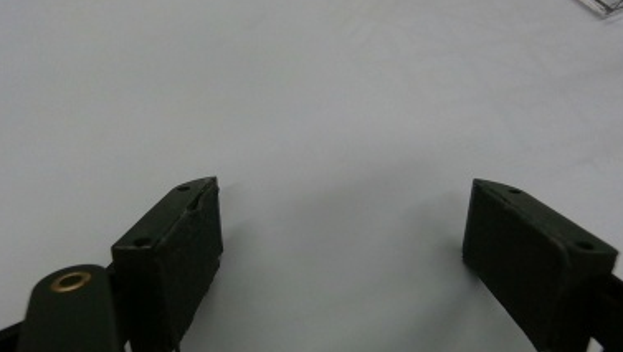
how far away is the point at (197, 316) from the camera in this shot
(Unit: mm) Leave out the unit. 98
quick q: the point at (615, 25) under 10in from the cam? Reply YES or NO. YES
